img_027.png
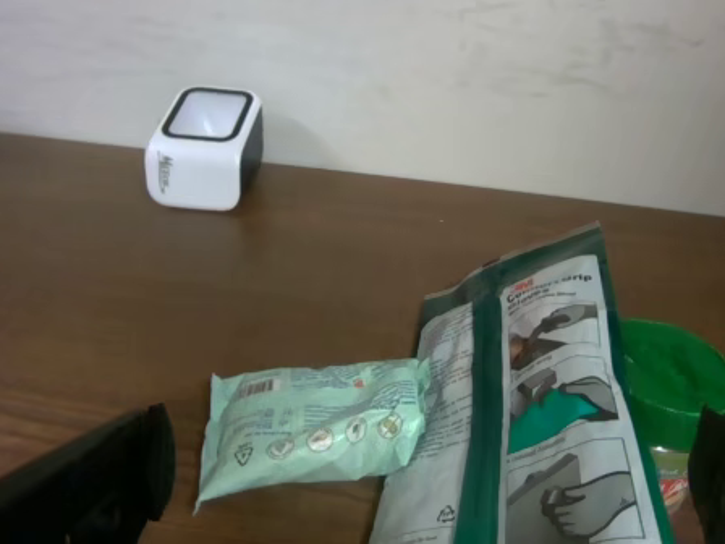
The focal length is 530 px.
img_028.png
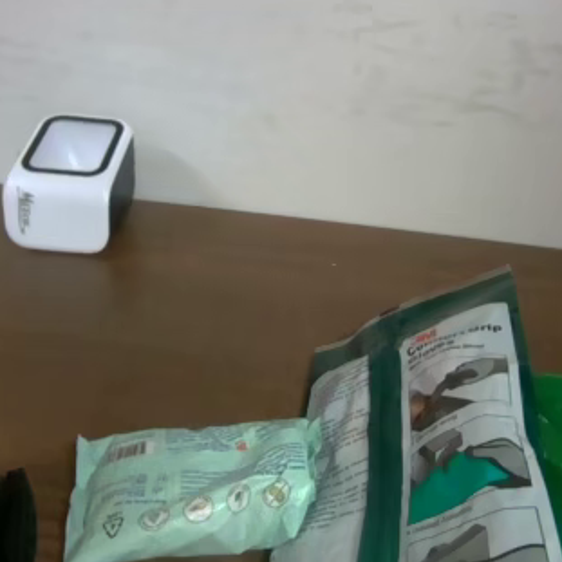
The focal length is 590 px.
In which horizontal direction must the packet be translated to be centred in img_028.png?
left
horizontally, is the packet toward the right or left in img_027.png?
right
